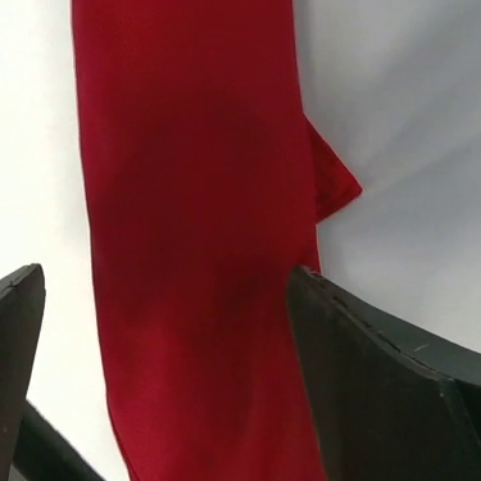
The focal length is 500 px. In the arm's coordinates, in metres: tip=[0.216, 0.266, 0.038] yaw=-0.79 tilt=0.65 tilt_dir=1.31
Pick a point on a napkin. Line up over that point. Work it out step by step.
Napkin: pixel (189, 226)
Where the gripper would land: (173, 264)
Gap right in the image ≈ 0.004 m
Gap up in the image ≈ 0.013 m
Image right, in the arm's axes = (cos(yaw), sin(yaw)) = (cos(-0.79), sin(-0.79)) = (0.704, -0.710)
Image up, in the arm's axes = (-sin(yaw), cos(yaw)) = (0.710, 0.704)
Move = gap right × image right + gap up × image up = 0.004 × (0.704, -0.710) + 0.013 × (0.710, 0.704) = (0.012, 0.006) m
Goal = tip + move = (0.216, 0.266) + (0.012, 0.006) = (0.228, 0.272) m
Length of the move = √(0.012² + 0.006²) = 0.013 m
Already lined up (within 0.02 m)? 0.013 < 0.02, so yes
